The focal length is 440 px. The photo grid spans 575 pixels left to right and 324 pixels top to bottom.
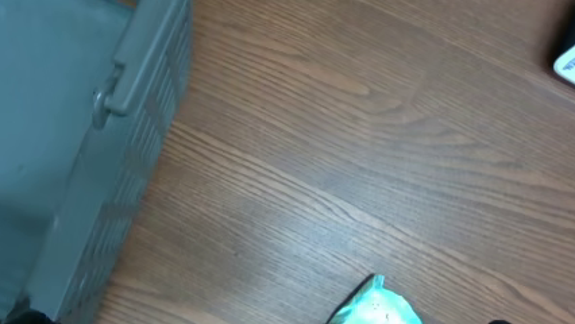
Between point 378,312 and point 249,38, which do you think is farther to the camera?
point 249,38

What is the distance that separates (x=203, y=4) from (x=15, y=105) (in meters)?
0.22

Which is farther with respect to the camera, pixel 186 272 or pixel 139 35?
pixel 186 272

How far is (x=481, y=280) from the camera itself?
0.46 metres

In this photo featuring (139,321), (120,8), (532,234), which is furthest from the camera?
(532,234)

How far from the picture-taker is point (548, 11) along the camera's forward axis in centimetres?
51.9

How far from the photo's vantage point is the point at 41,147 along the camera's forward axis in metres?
0.42

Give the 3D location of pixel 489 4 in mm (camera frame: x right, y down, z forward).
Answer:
(227, -177, 512)

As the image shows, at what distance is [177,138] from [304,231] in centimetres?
16.2

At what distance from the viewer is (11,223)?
407mm

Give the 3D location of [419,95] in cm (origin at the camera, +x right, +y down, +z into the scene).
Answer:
(14.2, -7.2, 48.6)

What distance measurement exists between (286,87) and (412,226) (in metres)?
0.20

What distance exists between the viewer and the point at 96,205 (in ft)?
0.68

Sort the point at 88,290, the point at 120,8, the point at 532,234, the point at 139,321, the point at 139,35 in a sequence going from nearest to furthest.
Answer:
the point at 139,35 → the point at 88,290 → the point at 139,321 → the point at 120,8 → the point at 532,234

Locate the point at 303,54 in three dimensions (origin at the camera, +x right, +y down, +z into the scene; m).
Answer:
(0.016, -0.114, 0.478)

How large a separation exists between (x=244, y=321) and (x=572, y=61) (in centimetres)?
43.5

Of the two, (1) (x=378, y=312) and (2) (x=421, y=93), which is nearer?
(1) (x=378, y=312)

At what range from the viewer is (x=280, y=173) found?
0.46 metres

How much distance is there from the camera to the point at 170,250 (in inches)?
16.98

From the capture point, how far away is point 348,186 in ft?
1.51

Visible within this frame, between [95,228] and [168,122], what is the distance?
0.660ft

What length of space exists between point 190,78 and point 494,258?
37.2cm

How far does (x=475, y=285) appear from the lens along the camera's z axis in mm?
461
